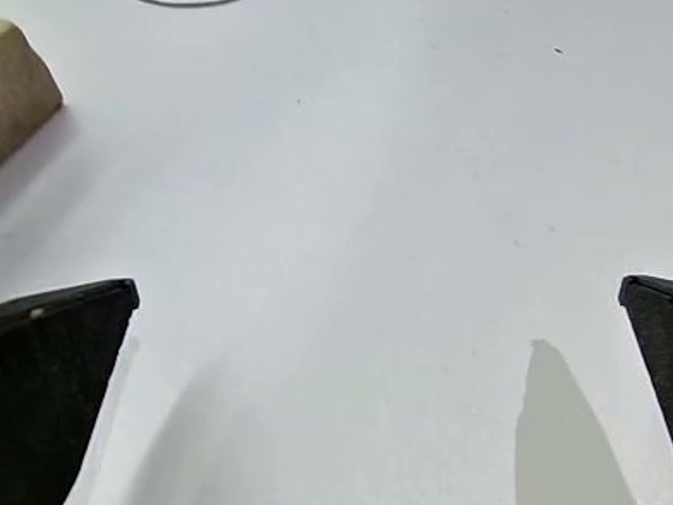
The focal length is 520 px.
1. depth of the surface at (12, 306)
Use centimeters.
about 7.9 cm
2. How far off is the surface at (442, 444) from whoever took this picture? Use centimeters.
about 10.2 cm
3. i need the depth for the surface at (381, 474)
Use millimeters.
about 99 mm
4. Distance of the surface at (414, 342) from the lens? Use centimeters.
about 11.7 cm
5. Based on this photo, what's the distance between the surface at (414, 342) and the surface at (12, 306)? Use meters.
about 0.076 m
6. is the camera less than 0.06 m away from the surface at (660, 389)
no
